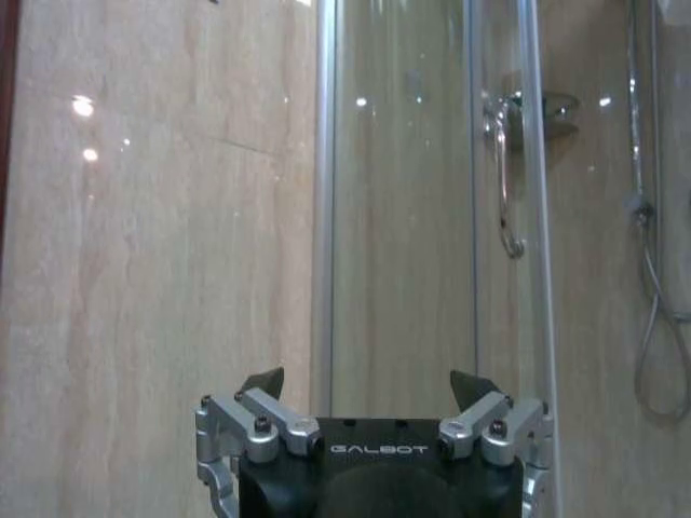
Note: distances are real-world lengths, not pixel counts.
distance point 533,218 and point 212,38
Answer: It comes to 62.5 centimeters.
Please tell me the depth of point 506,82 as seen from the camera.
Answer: Looks like 49.1 centimeters.
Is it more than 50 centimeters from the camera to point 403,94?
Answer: yep
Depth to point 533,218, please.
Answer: Point 533,218 sits about 46.1 centimeters away.
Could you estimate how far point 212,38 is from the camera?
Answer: Its depth is about 68.1 centimeters.
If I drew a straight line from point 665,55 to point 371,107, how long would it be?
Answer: Around 91.2 centimeters.
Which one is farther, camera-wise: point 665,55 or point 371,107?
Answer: point 665,55
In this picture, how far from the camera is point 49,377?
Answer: Its depth is about 51.1 centimeters.
